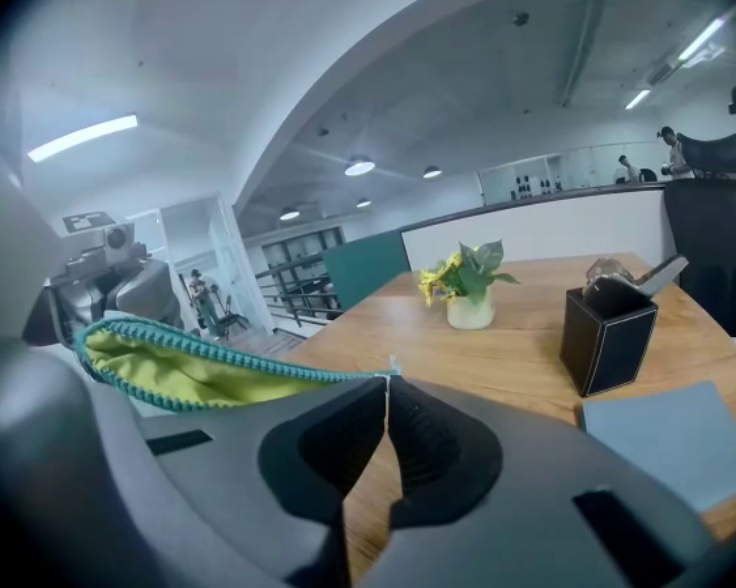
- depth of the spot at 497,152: 12 feet
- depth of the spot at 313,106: 4 feet
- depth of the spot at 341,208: 16 feet
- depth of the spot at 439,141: 12 feet
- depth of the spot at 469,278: 1 foot
